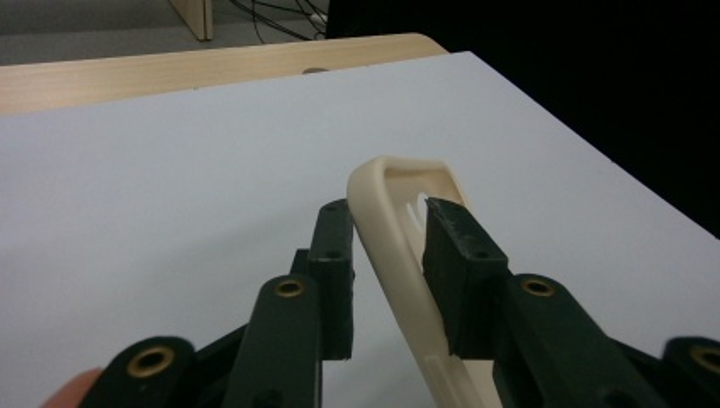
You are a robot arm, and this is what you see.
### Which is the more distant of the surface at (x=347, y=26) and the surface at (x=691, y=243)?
the surface at (x=347, y=26)

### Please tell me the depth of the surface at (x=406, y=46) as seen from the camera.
21.5 in

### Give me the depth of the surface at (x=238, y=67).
16.0 in

